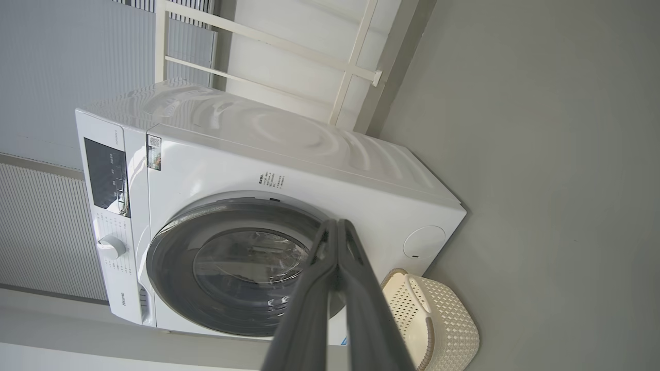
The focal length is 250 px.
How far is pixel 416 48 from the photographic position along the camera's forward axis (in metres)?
1.04

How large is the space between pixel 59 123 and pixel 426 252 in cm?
178.3

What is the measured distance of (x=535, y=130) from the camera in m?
0.47

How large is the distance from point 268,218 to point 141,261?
0.34m

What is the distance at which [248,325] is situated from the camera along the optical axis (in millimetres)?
672

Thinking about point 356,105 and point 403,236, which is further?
point 356,105

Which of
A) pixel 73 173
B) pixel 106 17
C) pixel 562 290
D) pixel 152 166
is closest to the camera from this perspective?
pixel 562 290

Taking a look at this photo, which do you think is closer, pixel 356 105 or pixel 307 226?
pixel 307 226

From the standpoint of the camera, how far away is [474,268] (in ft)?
1.77

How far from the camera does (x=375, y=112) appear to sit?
1111 mm

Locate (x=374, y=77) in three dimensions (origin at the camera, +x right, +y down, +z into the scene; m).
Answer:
(0.201, -0.483, 1.134)

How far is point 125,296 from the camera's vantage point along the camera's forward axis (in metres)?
0.61

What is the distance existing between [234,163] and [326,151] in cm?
22.0

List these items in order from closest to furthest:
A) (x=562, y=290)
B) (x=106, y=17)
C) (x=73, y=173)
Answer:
1. (x=562, y=290)
2. (x=106, y=17)
3. (x=73, y=173)

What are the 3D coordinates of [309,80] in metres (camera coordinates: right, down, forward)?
(-0.091, -0.477, 1.156)

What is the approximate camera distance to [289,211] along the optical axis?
1.536 ft

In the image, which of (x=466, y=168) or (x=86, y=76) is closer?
(x=466, y=168)

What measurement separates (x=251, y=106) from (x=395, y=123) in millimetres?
645

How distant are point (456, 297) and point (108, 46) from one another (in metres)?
1.64

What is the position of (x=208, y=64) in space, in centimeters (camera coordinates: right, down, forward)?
(-54.7, -54.0, 112.7)

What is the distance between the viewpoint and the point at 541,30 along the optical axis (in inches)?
19.53

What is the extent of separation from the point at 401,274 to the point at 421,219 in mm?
143

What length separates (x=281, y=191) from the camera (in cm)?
49.2
